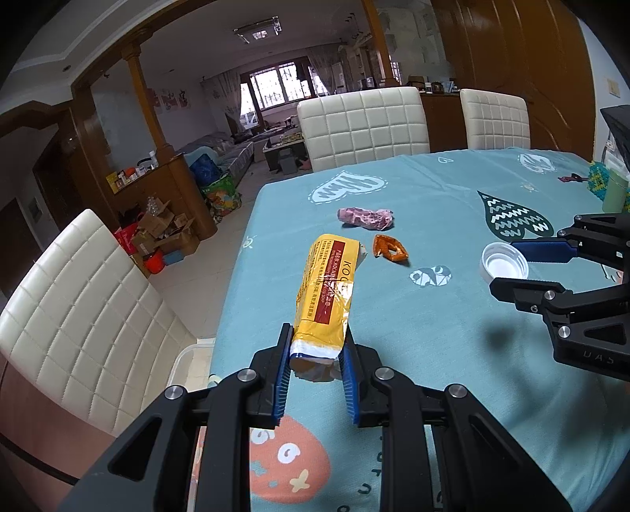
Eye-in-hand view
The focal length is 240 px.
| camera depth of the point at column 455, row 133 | 5.4ft. |
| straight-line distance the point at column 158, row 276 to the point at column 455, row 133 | 9.9ft. |
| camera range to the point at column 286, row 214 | 1.5ft. |
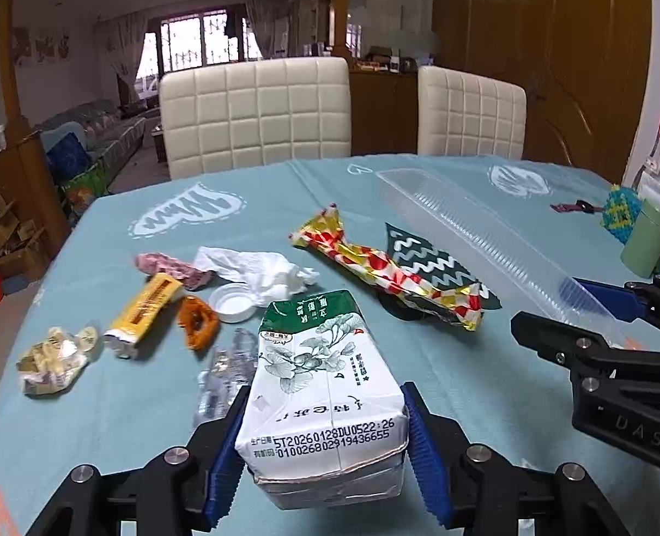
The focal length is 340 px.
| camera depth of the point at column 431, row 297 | 0.9ft. |
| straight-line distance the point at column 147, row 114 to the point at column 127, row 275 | 17.0ft. |
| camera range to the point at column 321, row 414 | 0.3ft. |
